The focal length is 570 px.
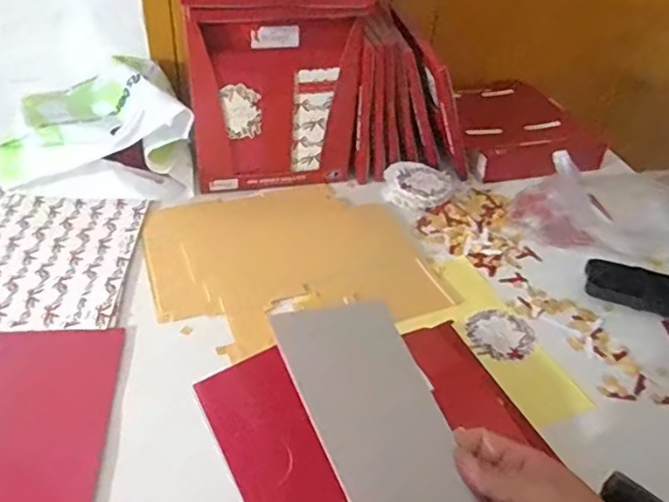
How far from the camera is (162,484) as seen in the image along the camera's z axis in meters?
0.463

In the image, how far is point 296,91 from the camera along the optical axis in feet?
2.254

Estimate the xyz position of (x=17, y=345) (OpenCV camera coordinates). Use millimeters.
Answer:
(-309, 92, 534)

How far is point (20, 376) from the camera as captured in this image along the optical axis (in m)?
0.510

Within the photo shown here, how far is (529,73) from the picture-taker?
1.146 m

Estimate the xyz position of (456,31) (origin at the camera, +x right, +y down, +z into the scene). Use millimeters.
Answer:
(226, -409, 1075)

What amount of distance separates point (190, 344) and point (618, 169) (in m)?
0.679

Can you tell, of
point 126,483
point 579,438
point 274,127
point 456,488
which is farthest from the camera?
point 274,127

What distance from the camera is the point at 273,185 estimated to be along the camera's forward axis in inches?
29.97

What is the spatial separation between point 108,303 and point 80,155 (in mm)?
213

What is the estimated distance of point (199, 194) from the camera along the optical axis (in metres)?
0.745

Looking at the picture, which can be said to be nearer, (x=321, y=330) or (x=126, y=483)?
(x=321, y=330)

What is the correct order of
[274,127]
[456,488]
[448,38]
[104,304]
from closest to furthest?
[456,488], [104,304], [274,127], [448,38]

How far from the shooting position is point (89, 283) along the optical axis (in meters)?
0.600

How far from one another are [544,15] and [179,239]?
0.792 m

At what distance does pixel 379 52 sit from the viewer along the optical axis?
2.243ft

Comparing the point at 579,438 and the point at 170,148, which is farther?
the point at 170,148

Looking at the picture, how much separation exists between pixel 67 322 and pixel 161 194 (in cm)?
20.2

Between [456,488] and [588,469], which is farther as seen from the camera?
[588,469]

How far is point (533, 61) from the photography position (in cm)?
112.4

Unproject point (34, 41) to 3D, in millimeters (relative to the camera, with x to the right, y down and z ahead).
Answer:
(-462, -323, 845)

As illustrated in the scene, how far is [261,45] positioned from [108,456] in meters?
0.464

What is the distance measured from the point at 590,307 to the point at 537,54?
64.9 cm
